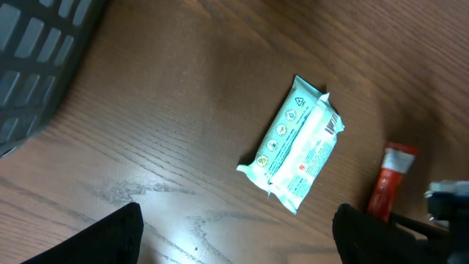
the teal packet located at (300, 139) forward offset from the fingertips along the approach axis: 15.4 cm.
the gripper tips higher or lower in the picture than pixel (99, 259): Higher.
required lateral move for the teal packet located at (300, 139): Right.
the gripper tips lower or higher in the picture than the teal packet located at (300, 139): Lower.
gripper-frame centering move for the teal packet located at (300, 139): Right by 6.9 cm, down by 4.6 cm.
